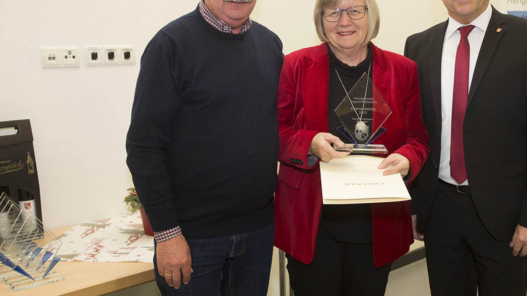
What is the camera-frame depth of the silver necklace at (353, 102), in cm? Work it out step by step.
Edge pixels: (364, 71), (363, 144)
Real span parallel to the image plane ≈ 29.0 cm
Apparent span = sqrt((364 - 363)^2 + (144 - 71)^2) = 73 px
Focal length ≈ 420 px
Distance = focal length * real span / apparent span = 420 * 29.0 / 73 = 166.8 cm
